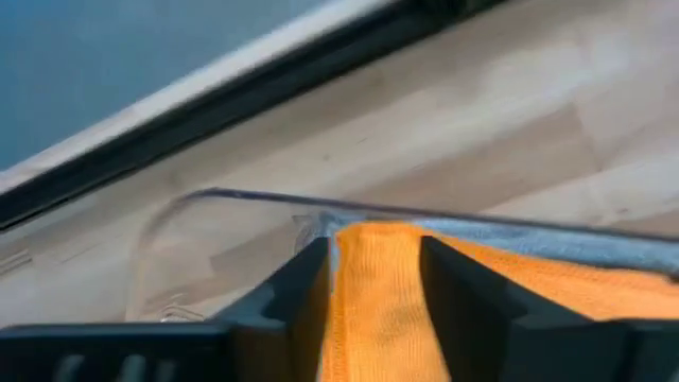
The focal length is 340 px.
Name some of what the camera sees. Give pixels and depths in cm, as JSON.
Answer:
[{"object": "grey towel", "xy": [605, 252], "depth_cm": 16.5}]

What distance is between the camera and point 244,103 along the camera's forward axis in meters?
0.22

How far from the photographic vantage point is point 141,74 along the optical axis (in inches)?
9.22

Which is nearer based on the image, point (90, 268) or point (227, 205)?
point (227, 205)

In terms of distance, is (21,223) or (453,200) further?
(21,223)

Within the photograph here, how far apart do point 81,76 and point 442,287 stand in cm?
29.0

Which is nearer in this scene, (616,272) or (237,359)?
(237,359)

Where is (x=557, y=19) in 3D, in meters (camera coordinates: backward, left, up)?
(-0.173, -0.108, 0.088)

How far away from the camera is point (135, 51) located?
235 millimetres

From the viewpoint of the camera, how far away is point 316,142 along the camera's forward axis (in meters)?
0.20

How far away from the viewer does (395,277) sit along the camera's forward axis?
165mm

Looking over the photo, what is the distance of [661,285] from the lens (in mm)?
157

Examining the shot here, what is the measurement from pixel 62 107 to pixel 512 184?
311mm

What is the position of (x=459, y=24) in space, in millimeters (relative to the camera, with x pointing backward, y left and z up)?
(-185, -62, 91)

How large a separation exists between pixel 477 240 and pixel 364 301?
0.07 meters

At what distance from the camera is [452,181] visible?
0.19 metres

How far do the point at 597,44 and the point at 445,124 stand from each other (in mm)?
82

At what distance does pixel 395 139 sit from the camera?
0.19m
